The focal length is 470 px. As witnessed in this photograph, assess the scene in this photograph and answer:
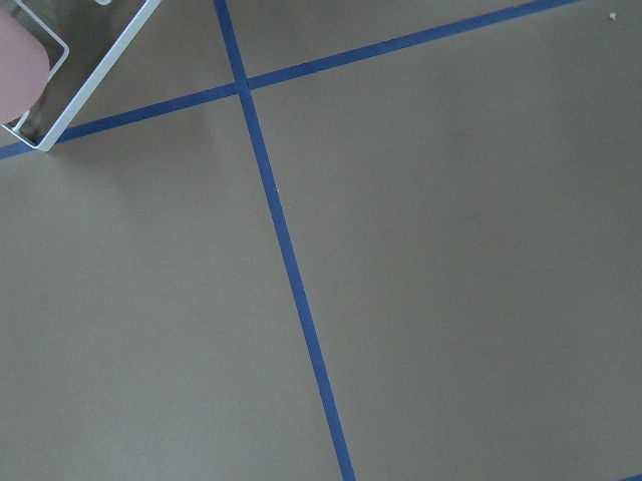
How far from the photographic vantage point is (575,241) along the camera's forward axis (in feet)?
1.26

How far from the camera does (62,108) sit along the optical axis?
0.38 metres

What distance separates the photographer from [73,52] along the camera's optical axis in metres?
0.38

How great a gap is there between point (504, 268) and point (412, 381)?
4.72 inches

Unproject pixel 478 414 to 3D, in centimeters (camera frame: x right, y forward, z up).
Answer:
(13.0, 38.5, -14.2)

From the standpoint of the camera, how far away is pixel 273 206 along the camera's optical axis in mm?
383

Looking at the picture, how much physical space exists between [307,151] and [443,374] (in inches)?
8.47

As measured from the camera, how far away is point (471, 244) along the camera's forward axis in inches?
15.11

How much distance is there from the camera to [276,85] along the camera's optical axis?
0.38 m

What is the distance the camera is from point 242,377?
384mm

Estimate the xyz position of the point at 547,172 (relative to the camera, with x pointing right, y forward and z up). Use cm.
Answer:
(18.5, 38.3, 5.8)

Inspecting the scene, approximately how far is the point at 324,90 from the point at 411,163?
9.3 cm

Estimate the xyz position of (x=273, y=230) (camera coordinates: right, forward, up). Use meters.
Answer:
(-0.040, 0.383, 0.010)

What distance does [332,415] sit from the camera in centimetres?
38.5

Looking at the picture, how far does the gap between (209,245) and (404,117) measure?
0.628 feet

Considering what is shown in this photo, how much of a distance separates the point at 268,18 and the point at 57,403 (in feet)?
1.18

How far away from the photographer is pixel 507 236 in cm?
38.4

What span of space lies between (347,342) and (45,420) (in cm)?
25.7
